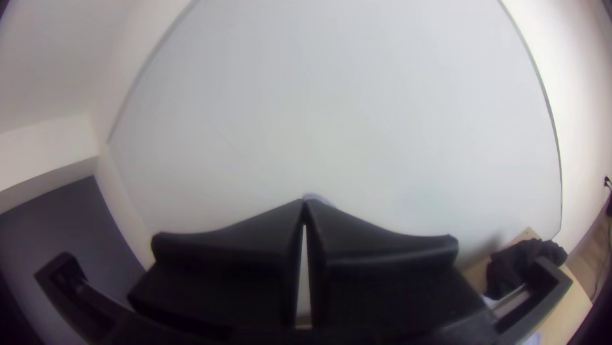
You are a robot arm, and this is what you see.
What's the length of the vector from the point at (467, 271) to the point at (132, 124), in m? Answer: around 1.427 meters
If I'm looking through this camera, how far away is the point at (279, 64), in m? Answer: around 0.574 meters
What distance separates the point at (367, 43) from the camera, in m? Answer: around 0.506 meters
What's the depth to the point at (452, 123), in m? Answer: around 0.488 meters
